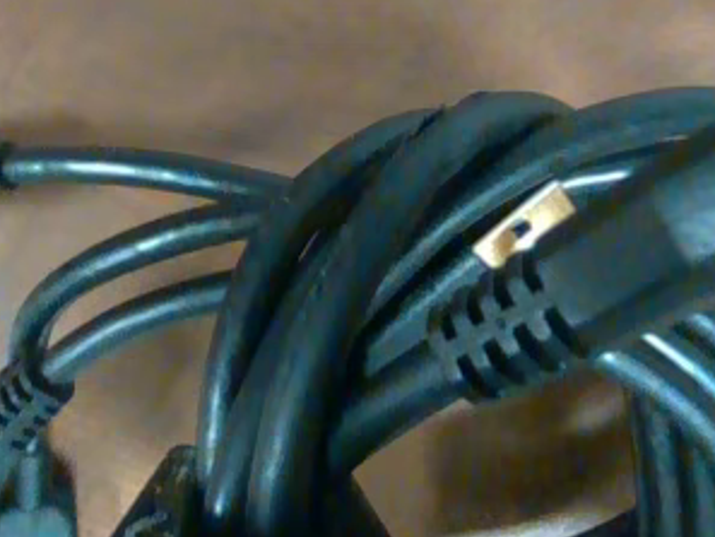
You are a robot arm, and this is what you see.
### Is the distance from the camera to point (482, 169) greater than the distance to point (692, 294)?
A. Yes B. No
A.

### What's the depth of point (261, 444) in this frame?
A. 2.7 cm B. 3.8 cm C. 8.1 cm D. 5.6 cm
C.

### how far is point (237, 364) from point (261, 444) in real life
I need it in centimetres.
1.0 cm

### Is it more than 3.9 cm from the camera to point (237, 364)?
A. No B. Yes
B.

